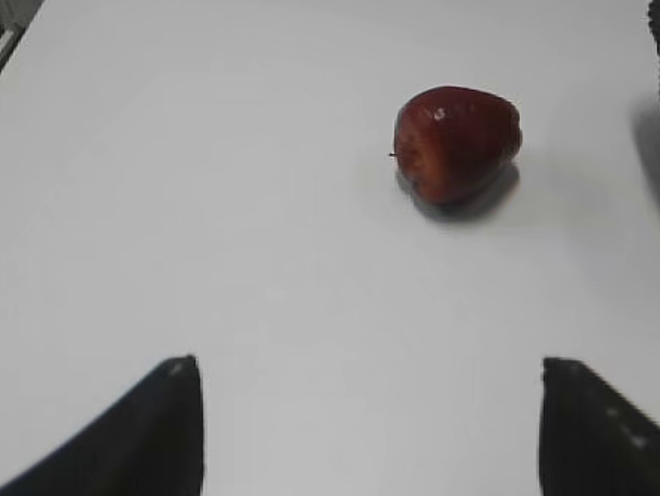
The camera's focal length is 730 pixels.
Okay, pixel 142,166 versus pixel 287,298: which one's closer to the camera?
pixel 287,298
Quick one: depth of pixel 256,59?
approx. 62.2 centimetres
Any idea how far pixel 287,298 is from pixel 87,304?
approx. 12.2 centimetres
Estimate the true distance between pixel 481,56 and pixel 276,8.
approx. 19.9 centimetres
